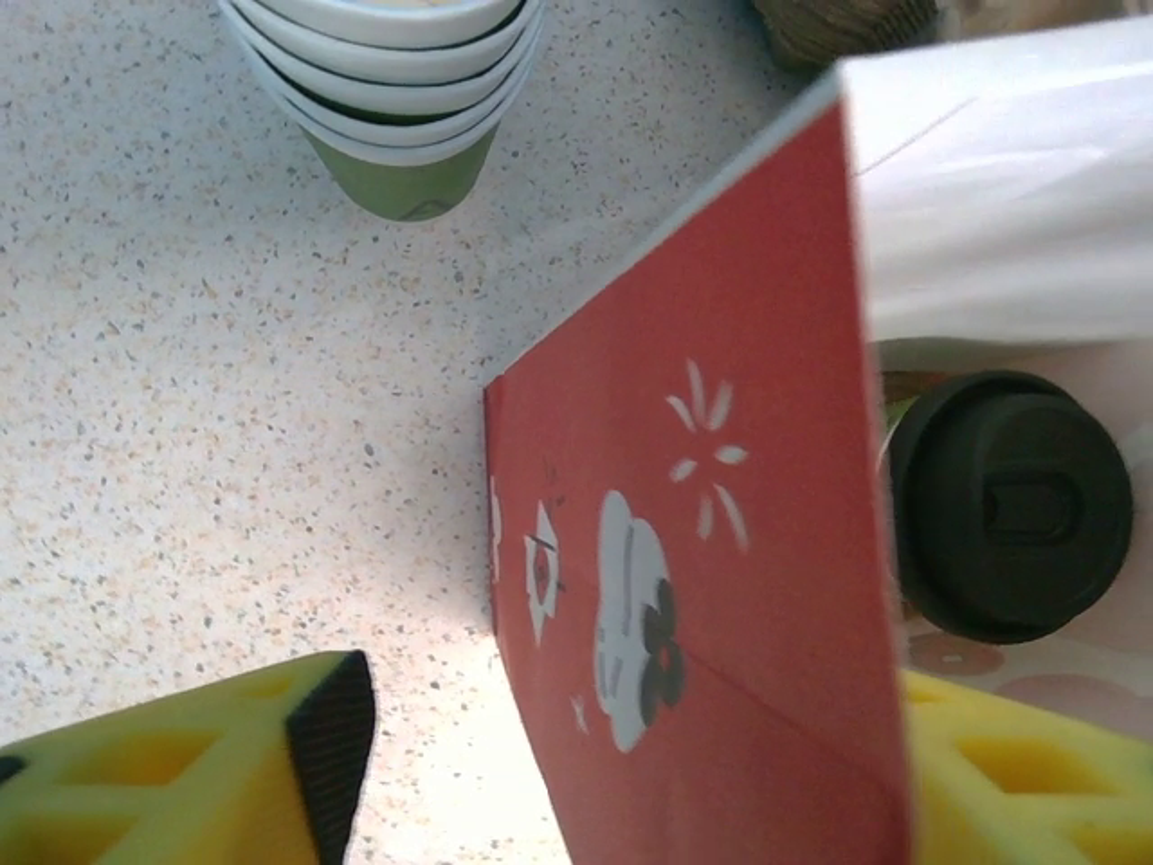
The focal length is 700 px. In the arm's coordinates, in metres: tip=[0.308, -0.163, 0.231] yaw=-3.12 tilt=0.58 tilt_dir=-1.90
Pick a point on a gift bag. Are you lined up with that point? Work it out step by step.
Gift bag: pixel (651, 644)
Spot straight below the gripper: (479, 545)
Offset right in the picture ≈ 0.009 m
Offset up in the picture ≈ 0.006 m (as if seen from straight overhead; perspective puts the point's pixel below the landing spot)
Picture right, in the arm's axes = (cos(yaw), sin(yaw)) = (cos(-3.12), sin(-3.12)) = (-1.000, -0.022)
Picture up, in the arm's axes = (-sin(yaw), cos(yaw)) = (0.022, -1.000)
Move = offset right × picture right + offset up × picture up = 0.009 × (-1.000, -0.022) + 0.006 × (0.022, -1.000) = (-0.009, -0.006) m
Target = tip + move = (0.308, -0.163) + (-0.009, -0.006) = (0.299, -0.169) m
Length of the move = √((-0.009)² + (-0.006)²) = 0.011 m
Lined up (within 0.02 m)? 0.011 < 0.02, so yes
